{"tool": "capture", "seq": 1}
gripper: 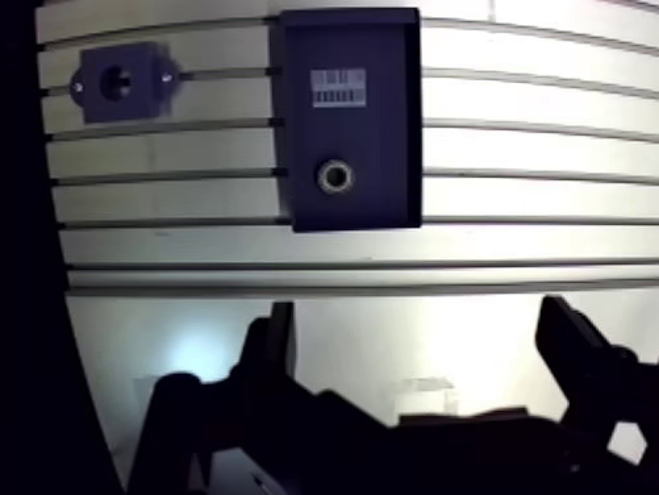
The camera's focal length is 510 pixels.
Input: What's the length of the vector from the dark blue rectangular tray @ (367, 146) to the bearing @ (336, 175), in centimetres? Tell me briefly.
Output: About 4.2 cm apart.
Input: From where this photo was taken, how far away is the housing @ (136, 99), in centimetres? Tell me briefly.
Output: 44.3 cm, roughly.
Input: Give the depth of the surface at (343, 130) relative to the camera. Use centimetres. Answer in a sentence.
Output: It's roughly 47.5 cm from the lens.
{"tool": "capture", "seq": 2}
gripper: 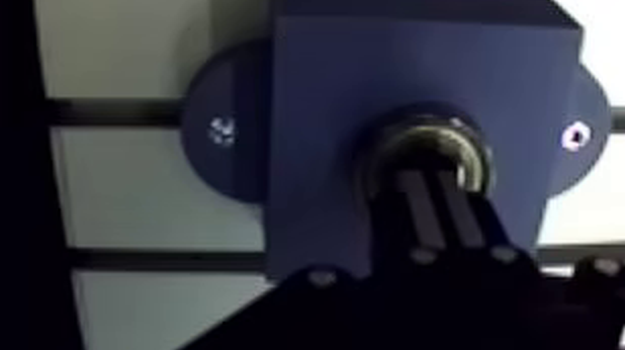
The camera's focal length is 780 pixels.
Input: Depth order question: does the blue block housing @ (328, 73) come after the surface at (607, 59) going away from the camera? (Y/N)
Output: N
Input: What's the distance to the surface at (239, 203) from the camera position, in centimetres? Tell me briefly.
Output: Approximately 22.4 cm.
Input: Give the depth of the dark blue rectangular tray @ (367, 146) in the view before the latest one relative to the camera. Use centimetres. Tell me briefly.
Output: Depth: 48.1 cm.
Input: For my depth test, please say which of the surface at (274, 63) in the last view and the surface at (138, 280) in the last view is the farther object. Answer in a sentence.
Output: The surface at (138, 280) in the last view is more distant.
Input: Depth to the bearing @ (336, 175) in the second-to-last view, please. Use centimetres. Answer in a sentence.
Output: I'd say 48.9 cm.
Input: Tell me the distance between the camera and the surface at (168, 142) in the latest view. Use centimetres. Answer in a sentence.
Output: It's about 21.2 cm away.
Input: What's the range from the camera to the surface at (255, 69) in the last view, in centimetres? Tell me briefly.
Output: Approximately 19.1 cm.
